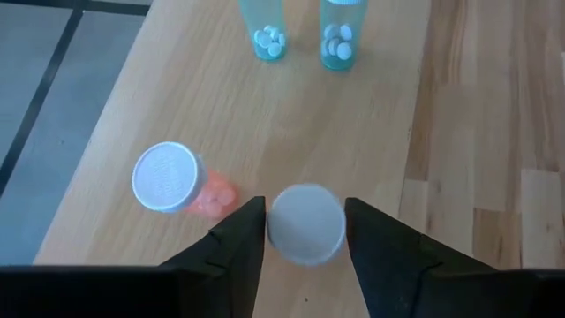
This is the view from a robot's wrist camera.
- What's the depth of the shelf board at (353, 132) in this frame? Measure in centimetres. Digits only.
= 16.7
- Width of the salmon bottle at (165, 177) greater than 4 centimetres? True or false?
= False
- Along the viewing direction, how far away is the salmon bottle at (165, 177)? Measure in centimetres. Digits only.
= 10.7
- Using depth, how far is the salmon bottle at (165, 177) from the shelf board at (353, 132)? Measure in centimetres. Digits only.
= 10.7
